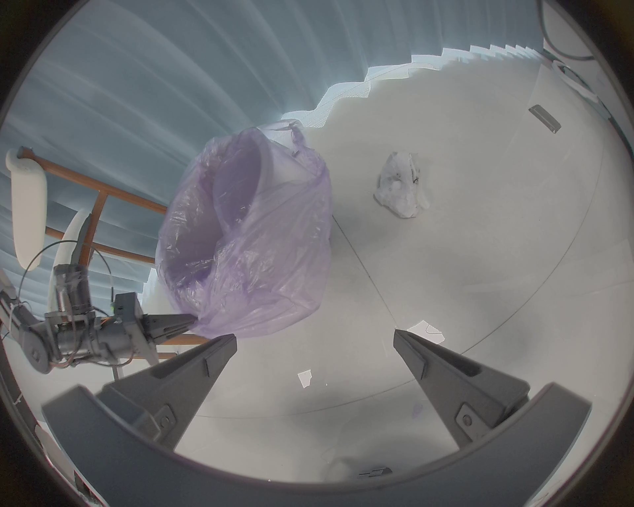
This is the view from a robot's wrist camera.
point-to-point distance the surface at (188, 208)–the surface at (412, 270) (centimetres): 37.2
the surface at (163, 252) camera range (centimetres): 17.7
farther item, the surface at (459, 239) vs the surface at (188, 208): surface at (459, 239)
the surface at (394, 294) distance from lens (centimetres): 28.3
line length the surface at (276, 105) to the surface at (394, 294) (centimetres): 64.7
